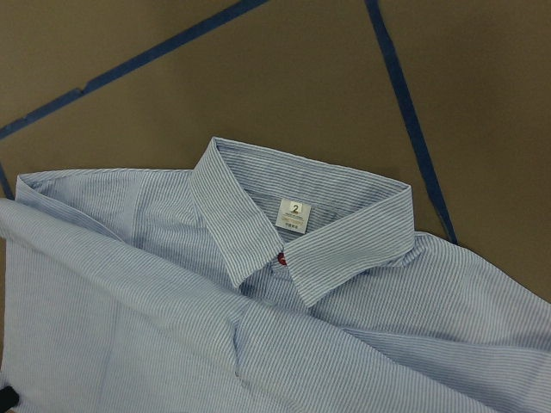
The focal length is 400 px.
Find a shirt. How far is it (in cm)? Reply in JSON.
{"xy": [161, 296], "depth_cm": 33.4}
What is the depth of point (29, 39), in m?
0.368
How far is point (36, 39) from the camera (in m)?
0.367
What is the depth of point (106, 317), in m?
0.382
